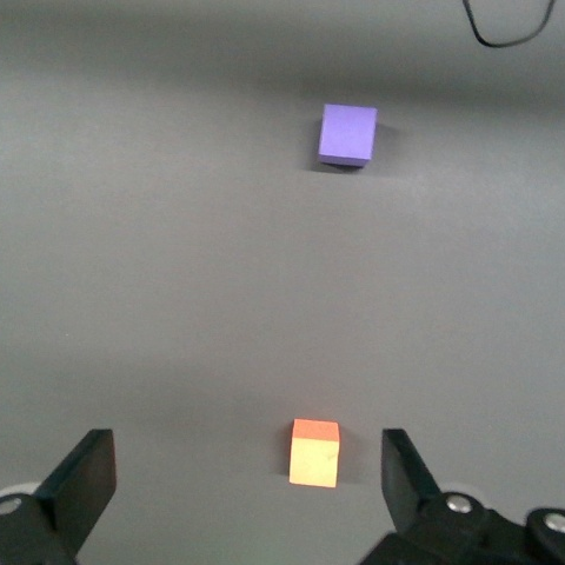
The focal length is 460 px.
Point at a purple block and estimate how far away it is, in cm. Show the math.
Position in the image: (349, 128)
Edge pixels: (343, 164), (351, 106)
Span in pixels = √((351 − 343)² + (164 − 106)²) = 59 px
Physical span ≈ 6.7 cm
Depth = focal length × physical span ÷ span in pixels = 460 × 6.7 ÷ 59 = 52.2 cm
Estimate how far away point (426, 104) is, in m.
0.582
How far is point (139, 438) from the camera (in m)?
0.669
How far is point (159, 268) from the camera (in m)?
0.640
